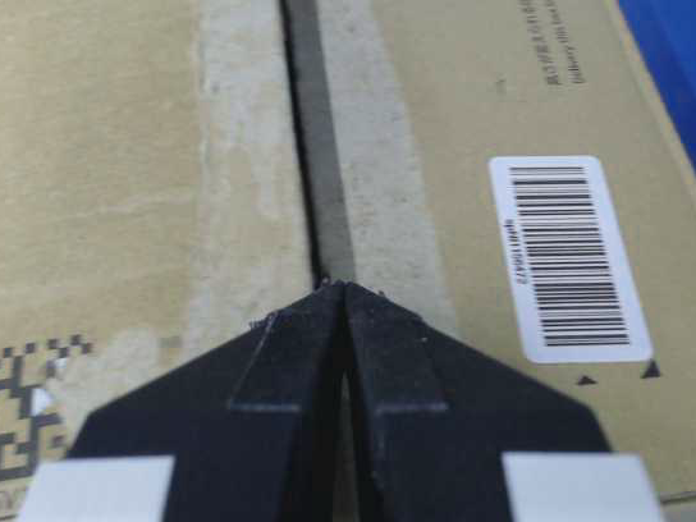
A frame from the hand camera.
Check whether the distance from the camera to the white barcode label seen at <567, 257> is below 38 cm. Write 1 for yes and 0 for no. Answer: 1
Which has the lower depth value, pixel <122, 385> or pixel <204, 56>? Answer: Pixel <122, 385>
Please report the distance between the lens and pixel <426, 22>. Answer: About 20.4 cm
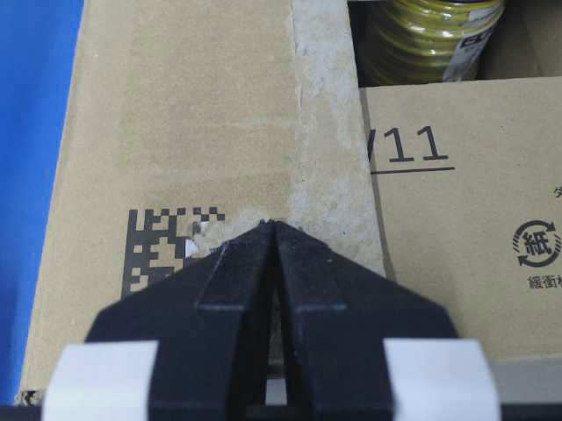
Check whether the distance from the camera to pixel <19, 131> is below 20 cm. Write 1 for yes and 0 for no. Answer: 0
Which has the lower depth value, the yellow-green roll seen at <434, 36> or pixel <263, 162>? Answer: Pixel <263, 162>
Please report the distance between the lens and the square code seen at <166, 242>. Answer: About 16.0 cm
